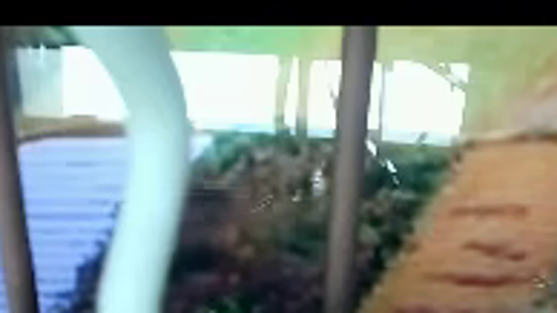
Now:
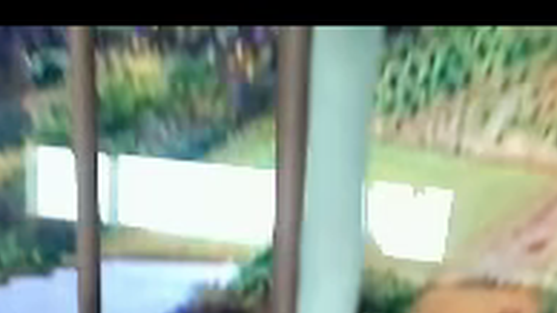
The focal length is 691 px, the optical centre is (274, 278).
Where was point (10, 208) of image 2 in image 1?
out of view
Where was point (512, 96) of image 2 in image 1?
out of view
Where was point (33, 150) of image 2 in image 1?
out of view
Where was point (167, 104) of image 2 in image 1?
out of view
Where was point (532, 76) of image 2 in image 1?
out of view
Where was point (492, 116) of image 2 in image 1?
out of view
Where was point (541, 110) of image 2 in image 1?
out of view
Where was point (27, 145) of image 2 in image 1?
out of view
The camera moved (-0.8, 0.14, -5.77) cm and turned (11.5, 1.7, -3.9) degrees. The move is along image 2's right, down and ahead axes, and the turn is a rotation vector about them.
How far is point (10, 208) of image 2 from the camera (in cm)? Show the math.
In image 1: out of view, so can't triangulate
Depth by eye ≈ 22.6 cm
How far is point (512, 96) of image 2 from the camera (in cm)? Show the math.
In image 1: out of view, so can't triangulate
Depth by eye ≈ 20.0 cm
